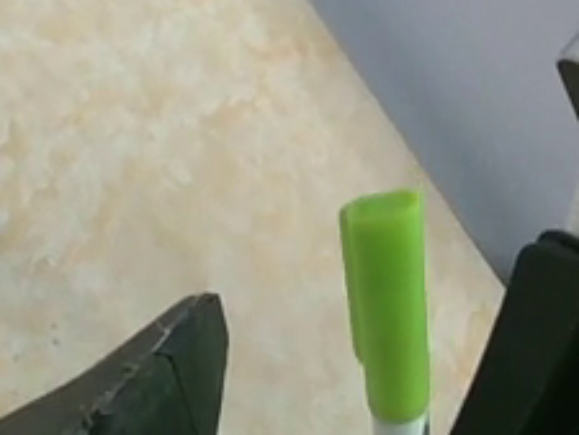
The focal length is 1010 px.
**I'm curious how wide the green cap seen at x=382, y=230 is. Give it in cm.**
1.2 centimeters

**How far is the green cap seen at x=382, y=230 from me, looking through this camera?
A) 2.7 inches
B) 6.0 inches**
B) 6.0 inches

